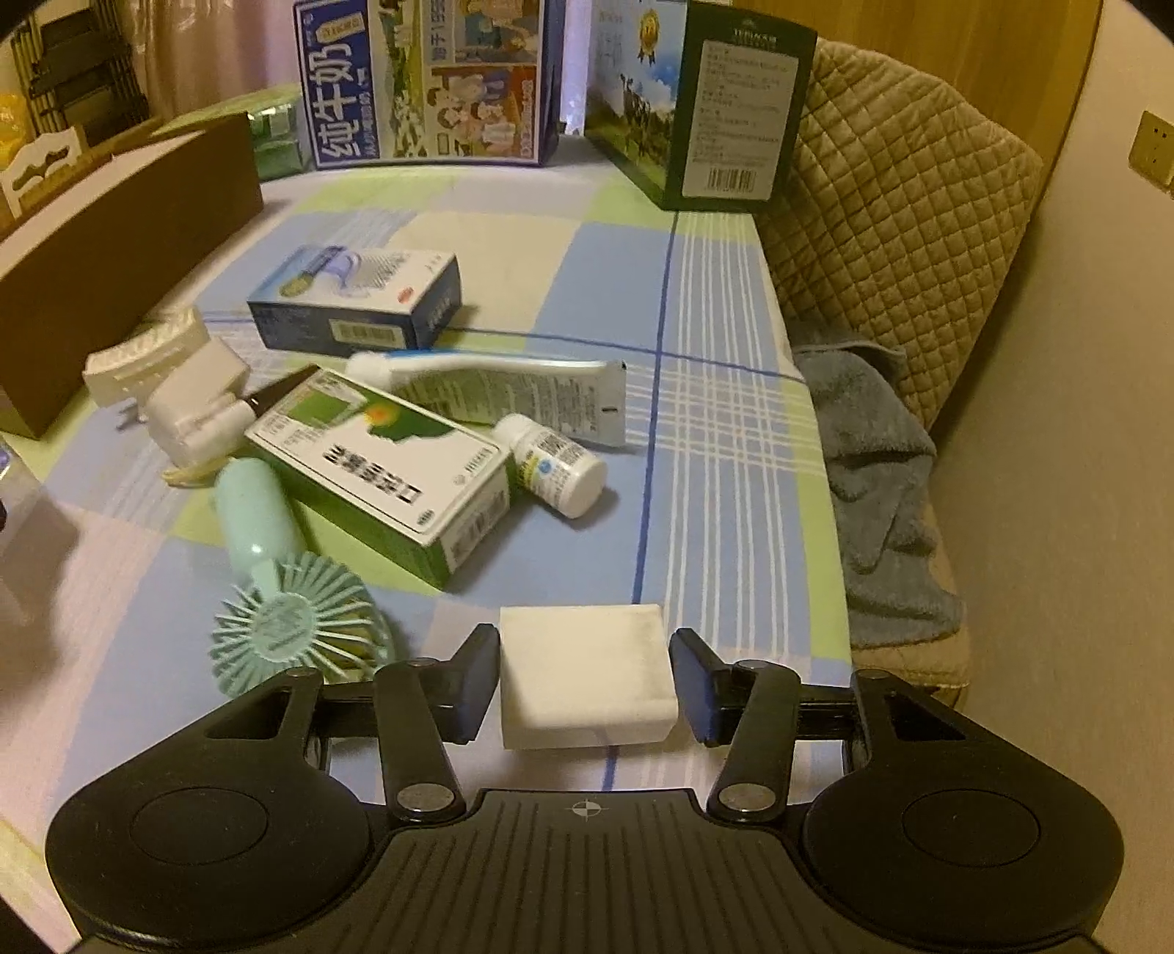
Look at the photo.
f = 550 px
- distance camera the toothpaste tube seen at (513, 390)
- Around 0.242 m.
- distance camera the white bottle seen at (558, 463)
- Around 0.220 m.
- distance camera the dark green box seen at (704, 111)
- Around 0.365 m.
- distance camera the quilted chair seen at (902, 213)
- Around 0.534 m.
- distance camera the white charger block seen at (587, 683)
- Around 0.134 m.
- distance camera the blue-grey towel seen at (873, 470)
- Around 0.597 m.
